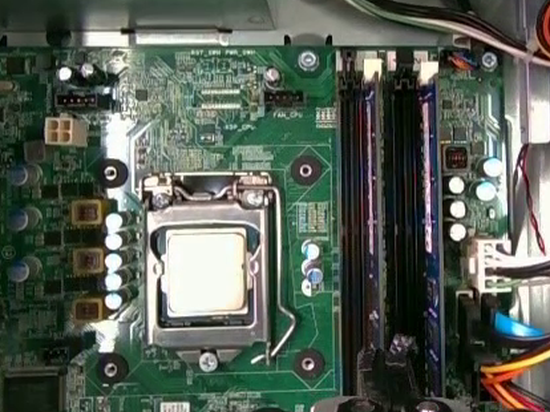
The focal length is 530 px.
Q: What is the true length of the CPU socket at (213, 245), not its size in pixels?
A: 6.7 centimeters
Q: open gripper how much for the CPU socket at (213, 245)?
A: 4.6 centimeters
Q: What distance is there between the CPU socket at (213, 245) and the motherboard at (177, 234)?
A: 1.4 centimeters
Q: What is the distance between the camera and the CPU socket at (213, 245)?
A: 19.9 centimeters
